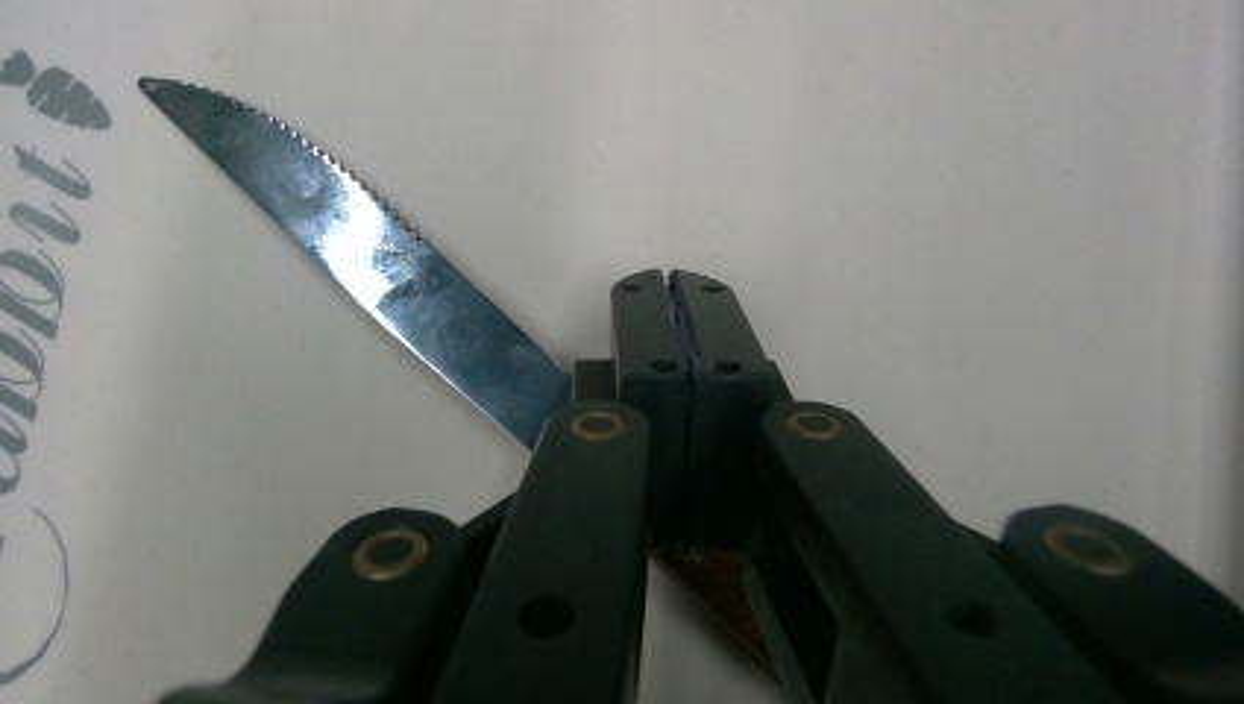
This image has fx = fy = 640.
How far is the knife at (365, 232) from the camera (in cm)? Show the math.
True size ≈ 1.4 cm
Opposite edges: (331, 270), (386, 210)
Size in the image = √((386 - 331)² + (270 - 210)²) = 81 px
Distance from the camera = focal length × true size / size in the image = 640 × 1.4 / 81 = 11.1 cm
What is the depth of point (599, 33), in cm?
11.5
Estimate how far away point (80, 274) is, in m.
0.105
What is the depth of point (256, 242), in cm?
10.7
